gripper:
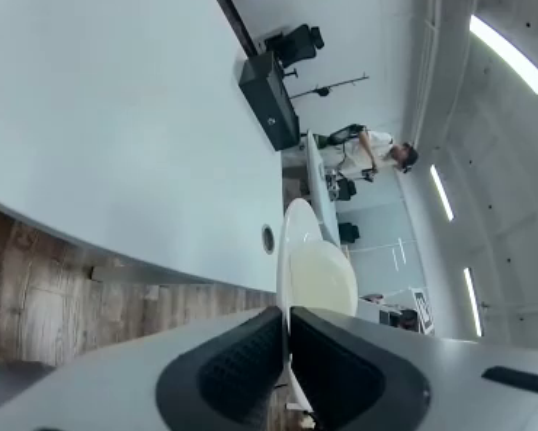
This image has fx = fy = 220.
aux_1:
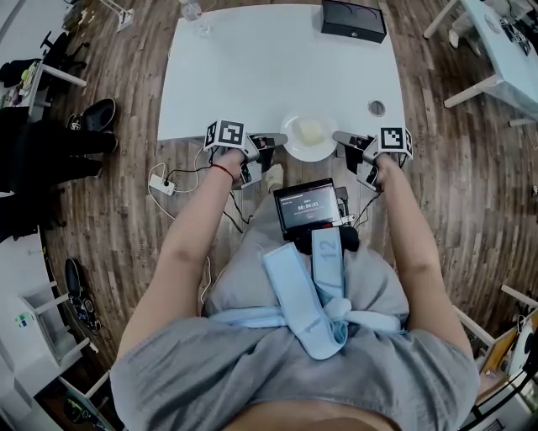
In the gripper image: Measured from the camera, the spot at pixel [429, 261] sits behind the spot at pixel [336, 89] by 0.54 metres.
